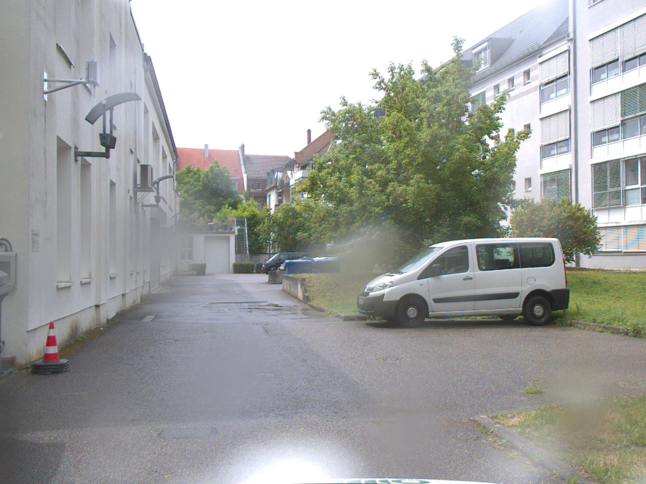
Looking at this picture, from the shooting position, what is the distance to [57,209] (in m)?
11.3

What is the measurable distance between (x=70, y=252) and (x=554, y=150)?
100 ft

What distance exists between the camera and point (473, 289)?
47.5 feet

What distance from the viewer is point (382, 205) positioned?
73.2 feet

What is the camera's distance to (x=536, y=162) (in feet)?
123

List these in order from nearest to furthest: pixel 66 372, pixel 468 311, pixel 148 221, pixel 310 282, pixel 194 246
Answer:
1. pixel 66 372
2. pixel 468 311
3. pixel 310 282
4. pixel 148 221
5. pixel 194 246

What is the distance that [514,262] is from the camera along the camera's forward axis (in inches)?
584

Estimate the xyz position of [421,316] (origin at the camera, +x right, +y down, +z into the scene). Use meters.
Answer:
(2.17, 1.56, 14.32)

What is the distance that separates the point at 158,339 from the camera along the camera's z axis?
11923 millimetres

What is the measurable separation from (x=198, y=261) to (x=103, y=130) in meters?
50.9

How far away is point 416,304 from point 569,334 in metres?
3.50

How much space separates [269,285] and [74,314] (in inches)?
818

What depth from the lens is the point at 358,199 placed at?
22.1 metres

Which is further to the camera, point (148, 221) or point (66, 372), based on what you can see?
point (148, 221)

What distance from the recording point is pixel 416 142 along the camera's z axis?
2267cm

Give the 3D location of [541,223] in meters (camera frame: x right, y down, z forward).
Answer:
(9.87, -0.79, 29.18)

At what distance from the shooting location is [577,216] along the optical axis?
28.9 meters

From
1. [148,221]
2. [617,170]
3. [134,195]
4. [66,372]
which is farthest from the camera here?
[617,170]

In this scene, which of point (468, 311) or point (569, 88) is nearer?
point (468, 311)

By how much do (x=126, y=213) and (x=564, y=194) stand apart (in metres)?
20.8

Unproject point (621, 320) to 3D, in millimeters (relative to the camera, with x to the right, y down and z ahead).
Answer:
(6009, 1510, 12935)

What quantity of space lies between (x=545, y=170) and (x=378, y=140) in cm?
1569

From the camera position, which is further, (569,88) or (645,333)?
(569,88)
